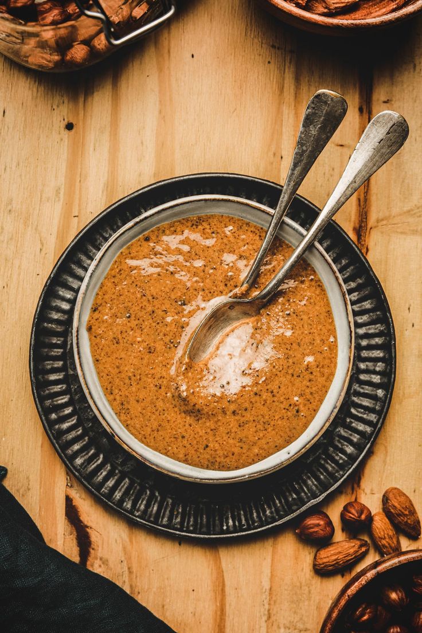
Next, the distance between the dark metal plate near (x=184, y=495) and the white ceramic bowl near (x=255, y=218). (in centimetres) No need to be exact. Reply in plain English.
12 cm
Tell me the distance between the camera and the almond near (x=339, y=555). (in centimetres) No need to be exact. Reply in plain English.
Roughly 31 cm from the viewpoint.
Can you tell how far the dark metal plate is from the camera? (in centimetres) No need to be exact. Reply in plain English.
I'd estimate 31 cm.
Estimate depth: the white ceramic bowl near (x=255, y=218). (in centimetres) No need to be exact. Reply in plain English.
It's 30 cm away.
